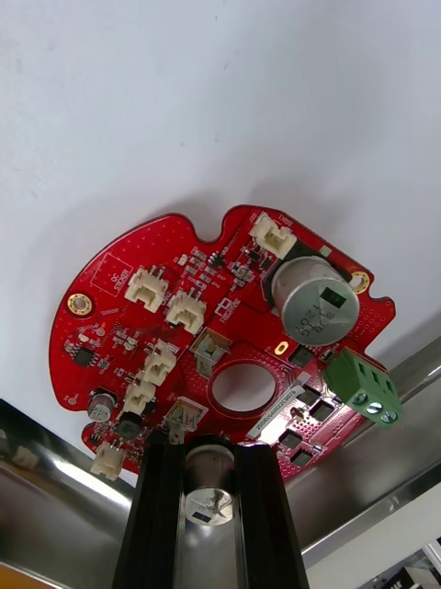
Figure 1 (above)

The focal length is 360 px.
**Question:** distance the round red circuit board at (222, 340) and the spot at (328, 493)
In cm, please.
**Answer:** They're about 7.7 cm apart.

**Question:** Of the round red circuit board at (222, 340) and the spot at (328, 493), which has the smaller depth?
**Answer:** Going with the round red circuit board at (222, 340).

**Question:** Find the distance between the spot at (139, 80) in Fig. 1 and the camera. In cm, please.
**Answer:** Estimated at 8.3 cm.

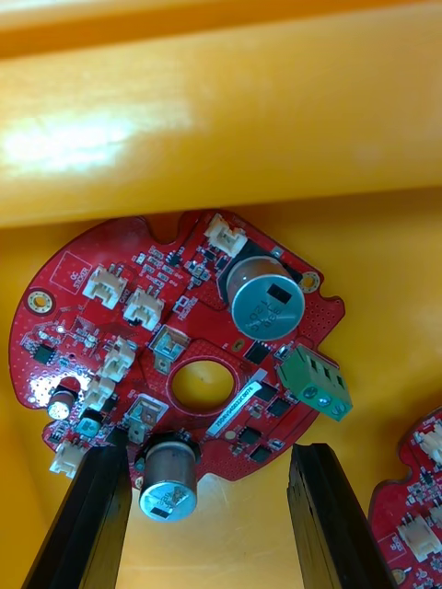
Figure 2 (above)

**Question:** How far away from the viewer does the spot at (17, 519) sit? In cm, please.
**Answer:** It's 12.2 cm away.

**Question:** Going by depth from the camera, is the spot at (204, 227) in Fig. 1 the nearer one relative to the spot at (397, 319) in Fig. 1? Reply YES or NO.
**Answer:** YES.

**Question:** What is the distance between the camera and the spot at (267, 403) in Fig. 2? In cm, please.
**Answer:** Approximately 10.9 cm.

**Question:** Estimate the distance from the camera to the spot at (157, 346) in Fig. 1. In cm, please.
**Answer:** 9.4 cm or so.

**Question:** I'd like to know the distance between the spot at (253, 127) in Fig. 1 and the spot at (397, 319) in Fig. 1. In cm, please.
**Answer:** 8.3 cm or so.

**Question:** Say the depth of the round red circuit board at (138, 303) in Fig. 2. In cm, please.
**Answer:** About 8.6 cm from the camera.

